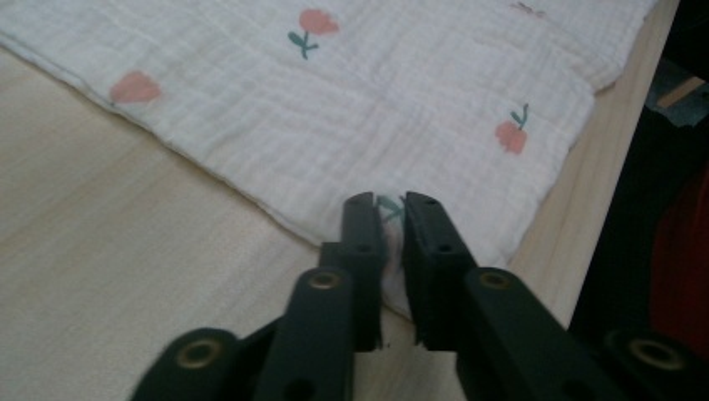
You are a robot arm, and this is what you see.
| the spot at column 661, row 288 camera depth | 0.200 m |
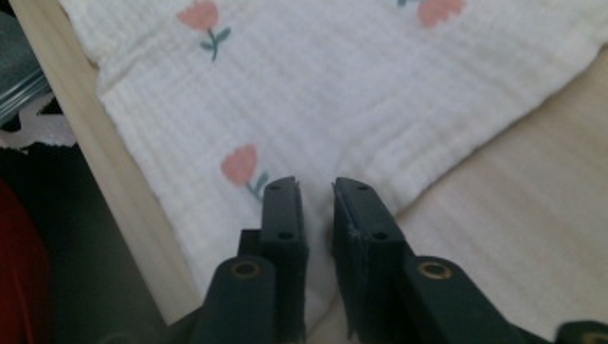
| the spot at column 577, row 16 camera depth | 0.141 m |
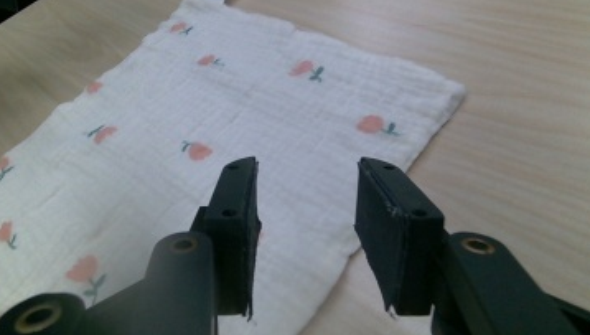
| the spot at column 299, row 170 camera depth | 0.211 m |
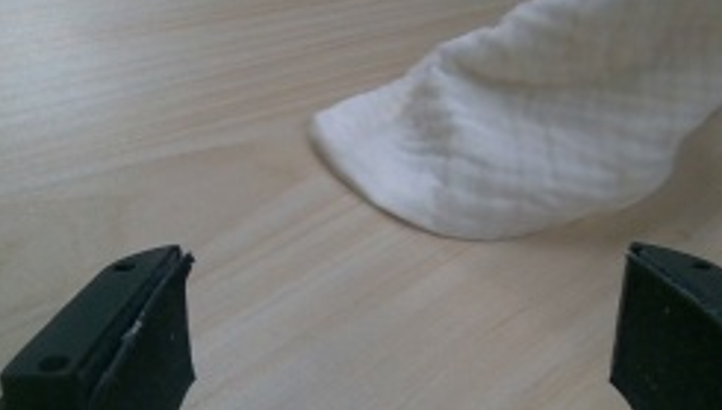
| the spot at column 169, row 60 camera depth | 0.225 m |
